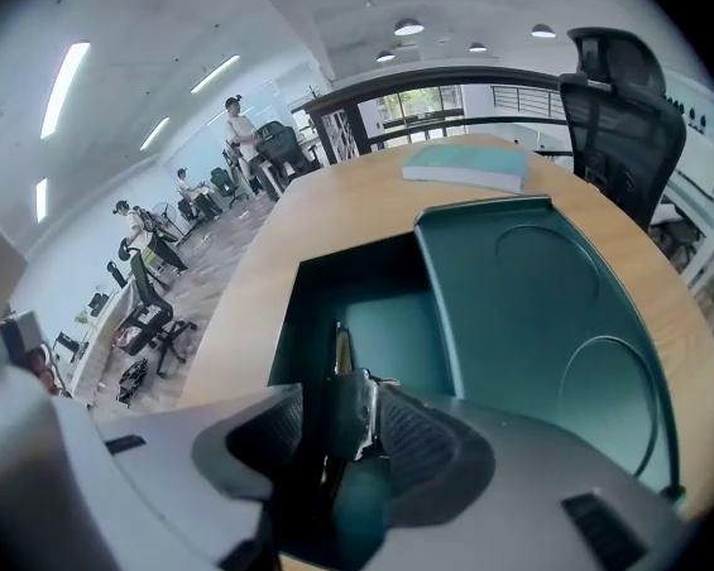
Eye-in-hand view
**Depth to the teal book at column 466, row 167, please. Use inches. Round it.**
Roughly 12 inches.

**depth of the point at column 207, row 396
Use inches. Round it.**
Roughly 7 inches.

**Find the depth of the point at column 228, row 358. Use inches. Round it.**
Roughly 9 inches.

